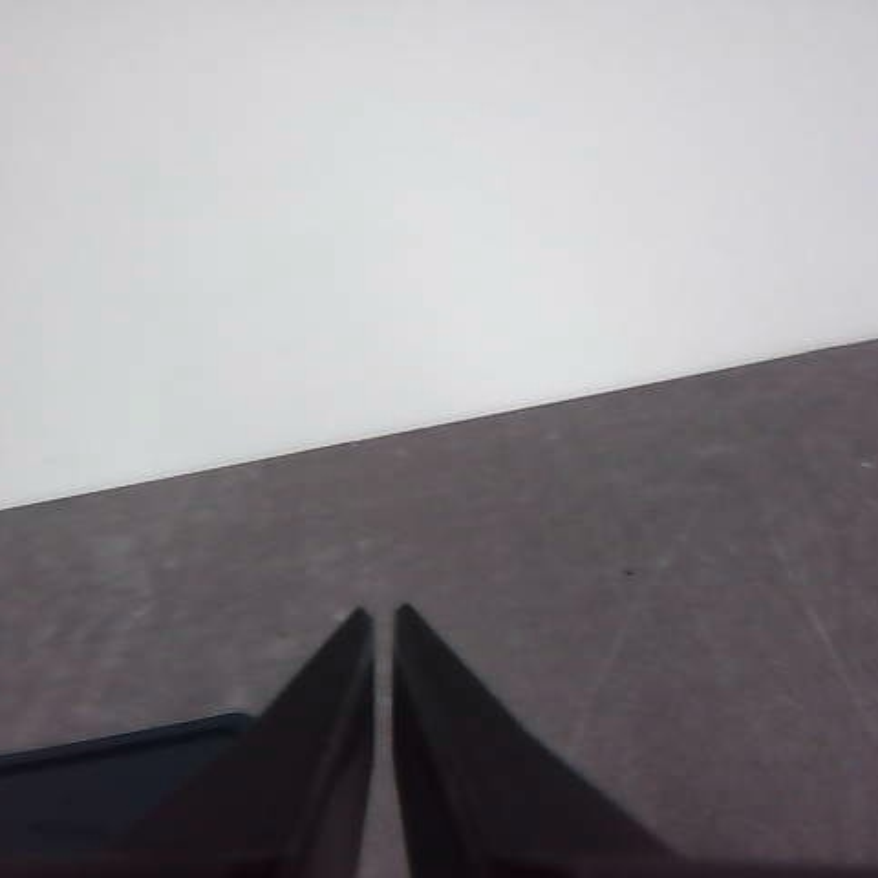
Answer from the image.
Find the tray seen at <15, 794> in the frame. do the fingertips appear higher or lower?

higher

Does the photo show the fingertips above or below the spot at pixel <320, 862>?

above

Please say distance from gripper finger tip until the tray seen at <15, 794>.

40.4 cm

